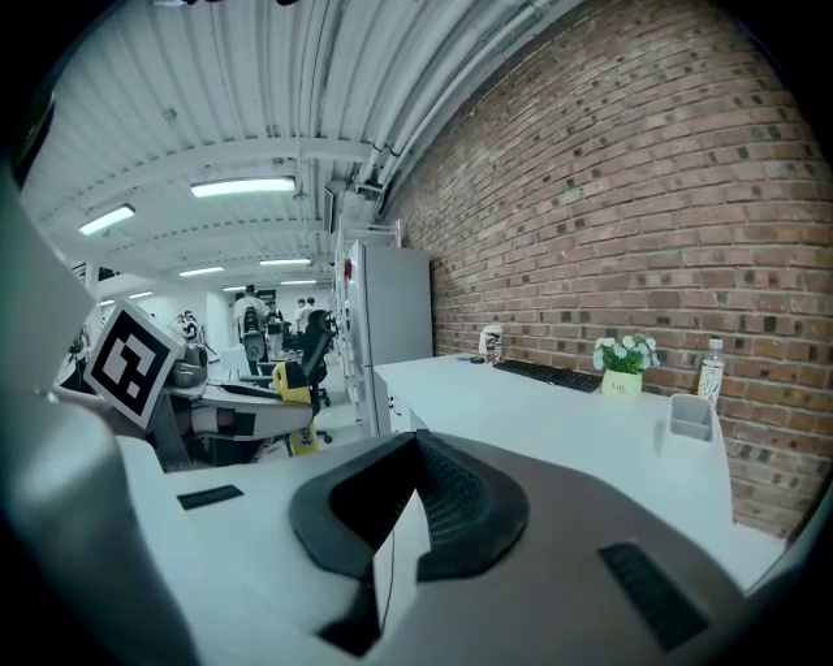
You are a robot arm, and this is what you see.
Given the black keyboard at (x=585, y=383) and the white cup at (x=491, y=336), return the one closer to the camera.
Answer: black keyboard
